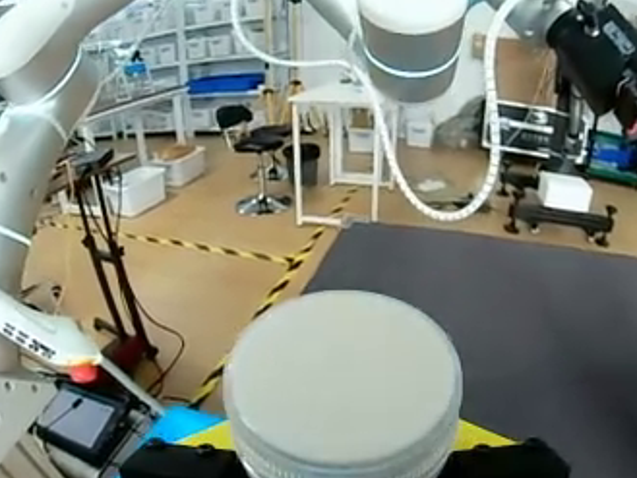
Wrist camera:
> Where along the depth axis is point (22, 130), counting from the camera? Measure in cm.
38 centimeters
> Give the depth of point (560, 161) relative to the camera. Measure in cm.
214 centimeters
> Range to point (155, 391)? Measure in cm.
125 centimeters
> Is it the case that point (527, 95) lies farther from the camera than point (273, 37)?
no
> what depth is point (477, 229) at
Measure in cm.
226 centimeters
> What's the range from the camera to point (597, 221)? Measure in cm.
198 centimeters
